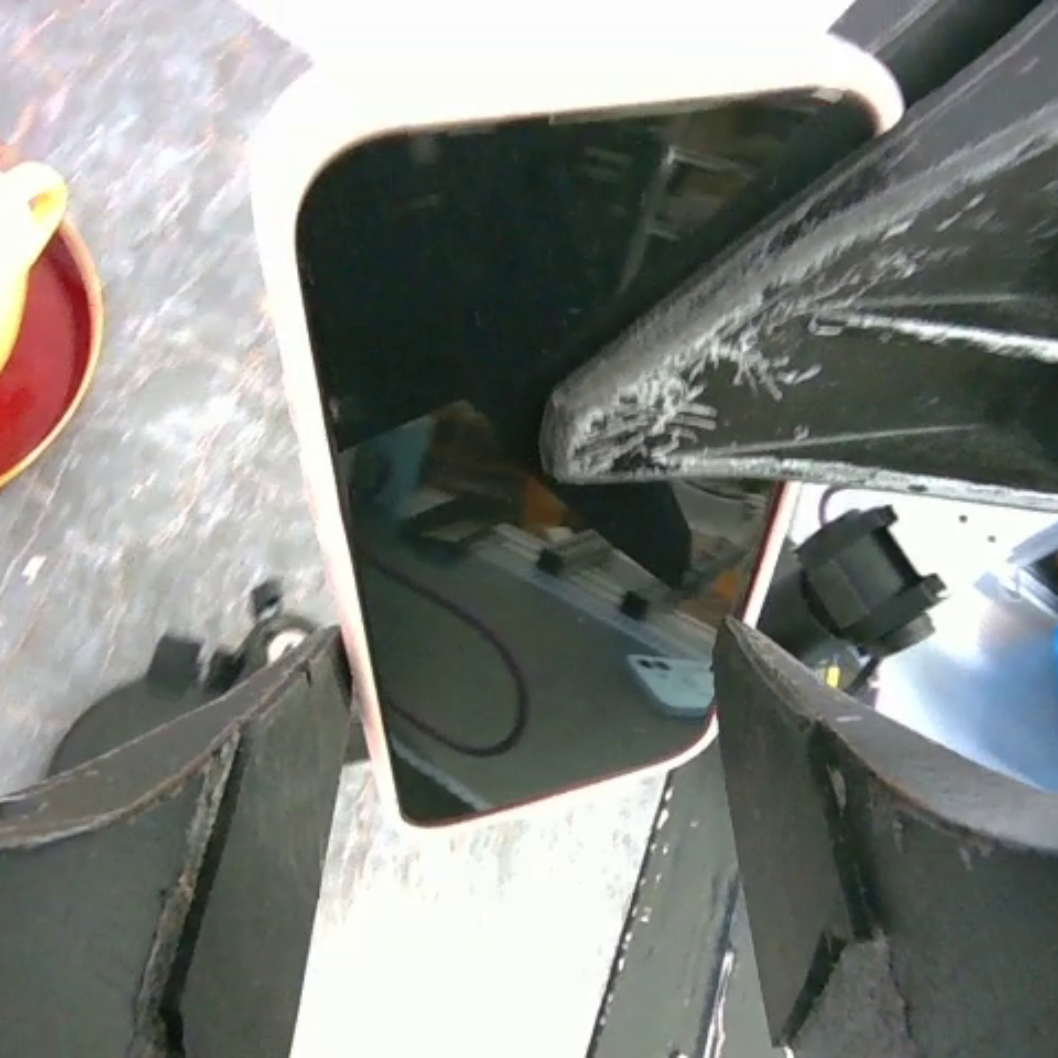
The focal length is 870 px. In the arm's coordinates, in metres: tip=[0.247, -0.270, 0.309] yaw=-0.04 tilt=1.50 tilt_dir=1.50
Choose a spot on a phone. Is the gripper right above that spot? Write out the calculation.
Phone: pixel (474, 210)
Spot straight below the gripper: (534, 639)
Error right in the picture ≈ -0.040 m
Error up in the picture ≈ 0.007 m
Picture right, in the arm's axes = (cos(yaw), sin(yaw)) = (cos(-0.04), sin(-0.04)) = (0.999, -0.040)
Picture up, in the arm's axes = (-sin(yaw), cos(yaw)) = (0.040, 0.999)
Move = error right · picture right + error up · picture up = -0.040 · (0.999, -0.040) + 0.007 · (0.040, 0.999) = (-0.040, 0.009) m
Target = tip + move = (0.247, -0.270) + (-0.040, 0.009) = (0.207, -0.261) m
Distance to move = √((-0.040)² + 0.009²) = 0.041 m
Lined up (within 0.02 m)? 0.041 ≥ 0.02, so no
